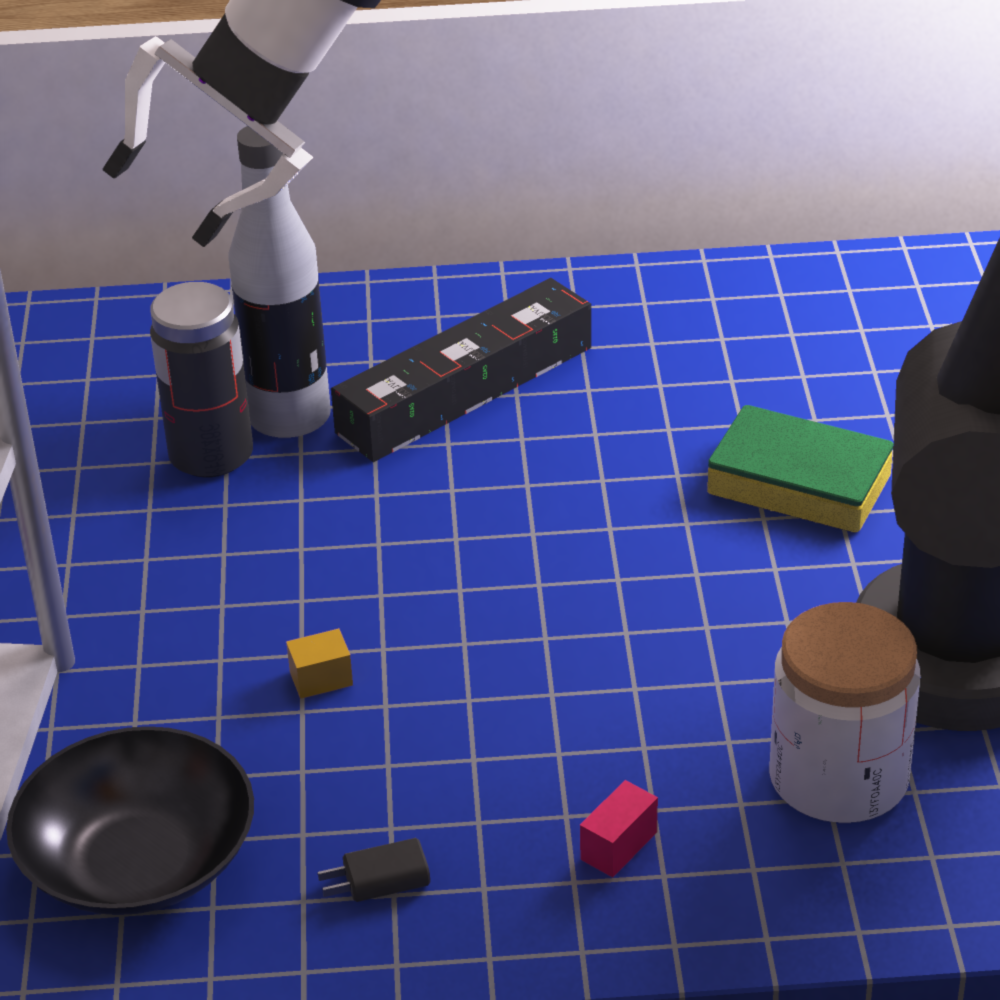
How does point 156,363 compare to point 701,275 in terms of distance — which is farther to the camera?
point 701,275

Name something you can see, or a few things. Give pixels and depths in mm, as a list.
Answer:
- block (618, 828): 1428 mm
- charger (380, 871): 1426 mm

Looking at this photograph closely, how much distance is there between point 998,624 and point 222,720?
481mm

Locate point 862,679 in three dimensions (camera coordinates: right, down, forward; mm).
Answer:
(205, 101, 1401)

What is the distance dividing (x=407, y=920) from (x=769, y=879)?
21.0 cm

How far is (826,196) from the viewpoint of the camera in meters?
1.99

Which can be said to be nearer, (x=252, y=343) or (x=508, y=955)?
(x=508, y=955)

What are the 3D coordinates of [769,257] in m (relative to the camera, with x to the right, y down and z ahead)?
(0.209, -0.188, 1.925)

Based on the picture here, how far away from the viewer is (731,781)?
1.50 meters

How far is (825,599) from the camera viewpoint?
161.8 cm

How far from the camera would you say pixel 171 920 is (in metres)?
1.42

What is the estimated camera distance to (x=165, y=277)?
200.1 cm

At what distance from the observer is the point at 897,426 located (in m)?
1.46

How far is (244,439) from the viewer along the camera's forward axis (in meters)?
1.73

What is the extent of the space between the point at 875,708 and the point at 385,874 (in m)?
0.29

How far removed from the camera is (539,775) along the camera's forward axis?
59.19 inches

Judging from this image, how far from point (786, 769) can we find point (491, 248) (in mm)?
678

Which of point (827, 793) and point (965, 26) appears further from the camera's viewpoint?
point (965, 26)
